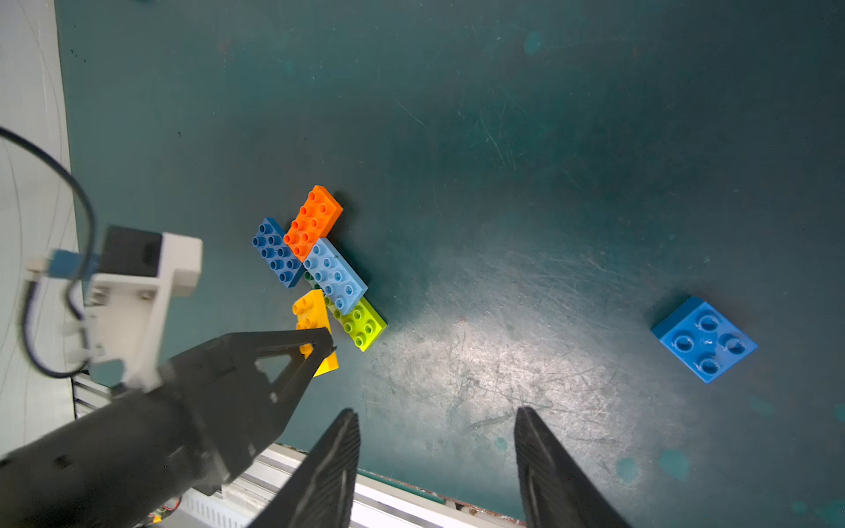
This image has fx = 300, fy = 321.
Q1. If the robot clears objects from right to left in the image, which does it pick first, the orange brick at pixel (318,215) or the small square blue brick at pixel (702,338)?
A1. The small square blue brick.

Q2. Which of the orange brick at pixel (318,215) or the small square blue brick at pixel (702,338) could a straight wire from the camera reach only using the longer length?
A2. The orange brick.

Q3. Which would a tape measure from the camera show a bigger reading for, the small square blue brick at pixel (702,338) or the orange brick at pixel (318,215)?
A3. The orange brick.

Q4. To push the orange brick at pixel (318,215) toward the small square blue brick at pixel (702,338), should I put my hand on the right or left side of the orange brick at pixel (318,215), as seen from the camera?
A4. Left.

